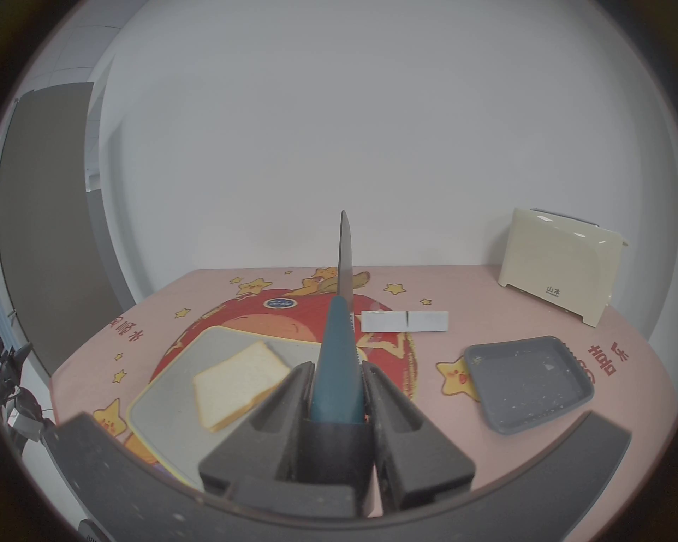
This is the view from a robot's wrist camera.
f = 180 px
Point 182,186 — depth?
about 439 millimeters
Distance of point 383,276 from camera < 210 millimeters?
no
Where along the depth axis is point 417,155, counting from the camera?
about 330 millimeters
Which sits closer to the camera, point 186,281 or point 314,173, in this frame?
point 314,173
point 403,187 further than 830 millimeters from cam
no
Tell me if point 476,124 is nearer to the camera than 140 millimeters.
no
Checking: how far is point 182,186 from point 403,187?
about 645 millimeters
